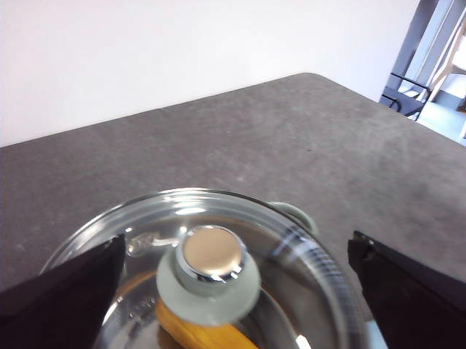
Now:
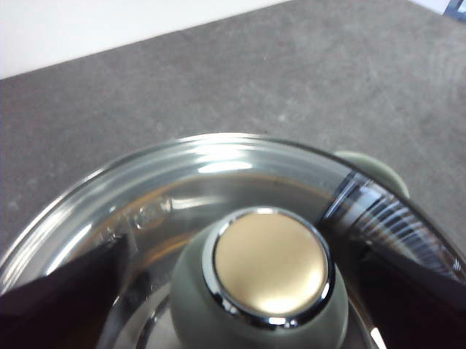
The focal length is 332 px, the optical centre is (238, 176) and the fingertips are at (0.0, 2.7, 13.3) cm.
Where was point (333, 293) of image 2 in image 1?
[245, 267]
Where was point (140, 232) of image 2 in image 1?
[130, 258]
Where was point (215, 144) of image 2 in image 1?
[186, 195]
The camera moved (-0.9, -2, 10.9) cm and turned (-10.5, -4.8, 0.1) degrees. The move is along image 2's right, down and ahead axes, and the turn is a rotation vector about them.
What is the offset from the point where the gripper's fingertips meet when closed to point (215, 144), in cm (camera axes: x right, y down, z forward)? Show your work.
Match in image 1: (186, 195)
Lens distortion: small, but the parallax is too slight for a reliable depth
Depth ≈ 22.6 cm
Right of the camera = (x − centre x) × depth ÷ focal length = (215 − 238) × 22.6 ÷ 332 = -1.6 cm
Down from the camera = (y − centre y) × depth ÷ focal length = (144 − 176) × 22.6 ÷ 332 = -2.2 cm
From the fingertips = (right, down, depth) − fingertips = (-1.6, -2.2, 22.6) − (0.0, 2.7, 13.3) = (-1.6, -4.9, 9.3) cm
Is that point where the fingertips would close? no
